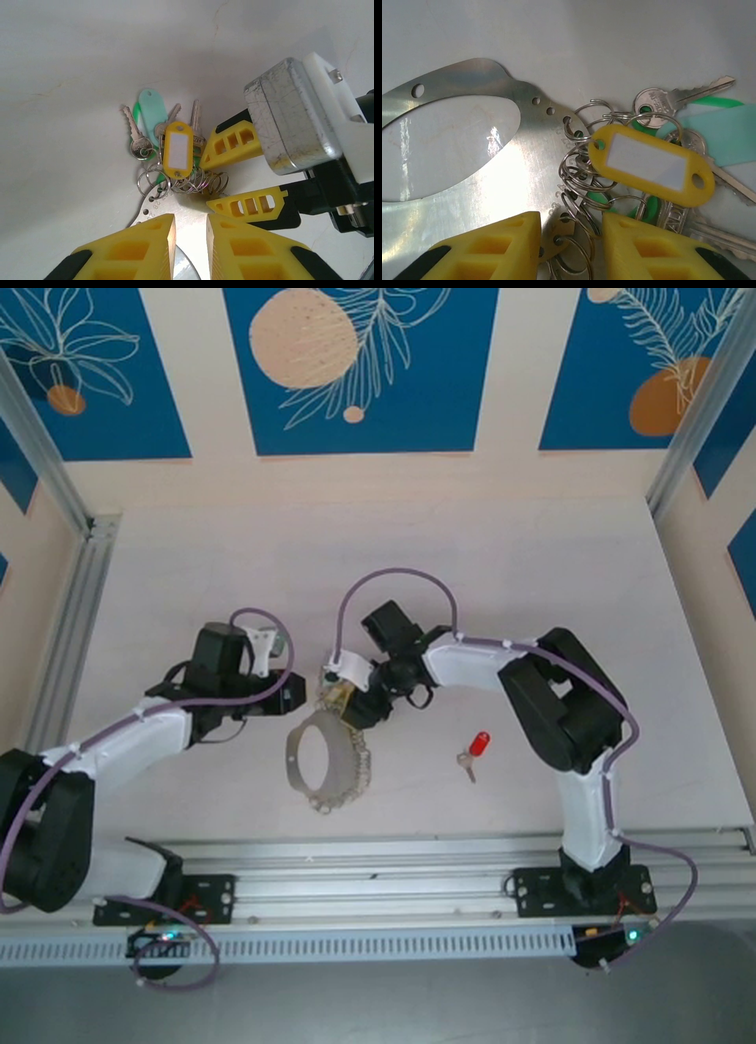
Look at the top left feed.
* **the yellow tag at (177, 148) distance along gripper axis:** 84 mm.
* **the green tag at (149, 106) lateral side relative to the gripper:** Left.
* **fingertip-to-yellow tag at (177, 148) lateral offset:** Left: 10 mm.
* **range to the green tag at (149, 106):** 183 mm.
